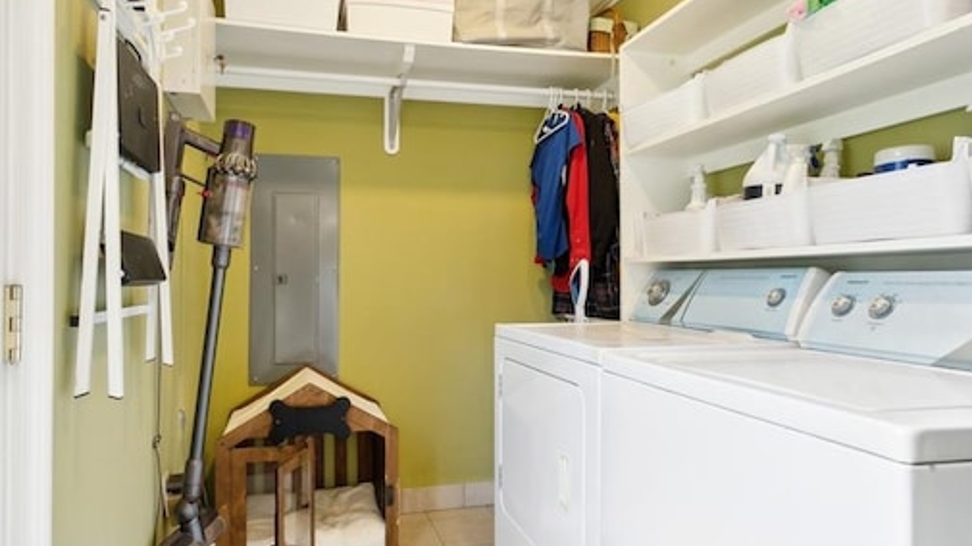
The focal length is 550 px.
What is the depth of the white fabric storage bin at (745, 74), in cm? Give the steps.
Edge pixels: (703, 91), (797, 56)
Actual span ~ 27.4 cm
Span in the image = sqrt((797 - 703)**2 + (91 - 56)**2) = 100 px
Distance = focal length * actual span / span in the image = 550 * 27.4 / 100 = 150.7 cm
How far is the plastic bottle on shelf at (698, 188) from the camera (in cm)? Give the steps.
Edge pixels: (701, 166), (695, 210)
Actual span ~ 14.8 cm
Span in the image = sqrt((701 - 695)**2 + (210 - 166)**2) = 44 px
Distance = focal length * actual span / span in the image = 550 * 14.8 / 44 = 185.0 cm
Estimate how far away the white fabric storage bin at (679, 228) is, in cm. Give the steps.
Edge pixels: (642, 238), (716, 226)
Actual span ~ 24.3 cm
Span in the image = sqrt((716 - 642)**2 + (238 - 226)**2) = 75 px
Distance = focal length * actual span / span in the image = 550 * 24.3 / 75 = 178.2 cm
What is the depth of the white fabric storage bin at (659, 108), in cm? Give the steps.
Edge pixels: (622, 134), (705, 96)
Actual span ~ 30.8 cm
Span in the image = sqrt((705 - 622)**2 + (134 - 96)**2) = 91 px
Distance = focal length * actual span / span in the image = 550 * 30.8 / 91 = 186.2 cm
